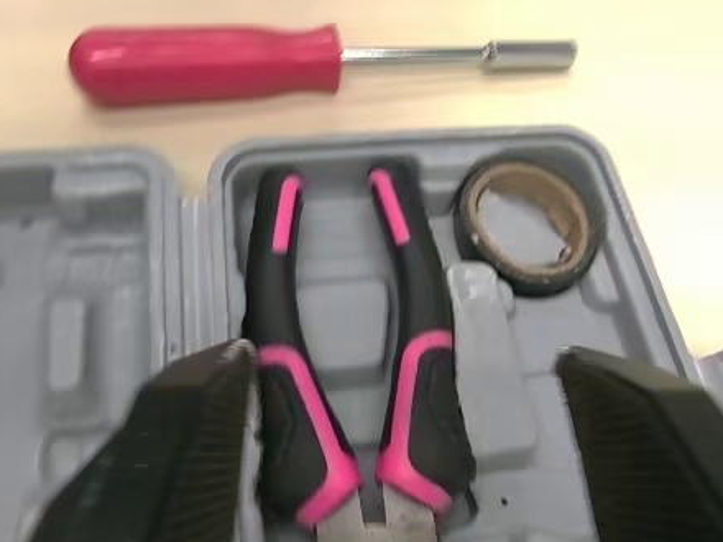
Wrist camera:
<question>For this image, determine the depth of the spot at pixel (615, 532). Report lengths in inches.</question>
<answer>3.2 in</answer>
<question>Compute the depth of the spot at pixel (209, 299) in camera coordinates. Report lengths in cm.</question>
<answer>16.5 cm</answer>
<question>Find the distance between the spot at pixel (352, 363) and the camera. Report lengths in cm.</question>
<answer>16.8 cm</answer>
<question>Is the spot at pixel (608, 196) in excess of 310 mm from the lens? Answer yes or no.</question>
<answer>no</answer>
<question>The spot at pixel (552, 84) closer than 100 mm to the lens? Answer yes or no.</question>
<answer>no</answer>
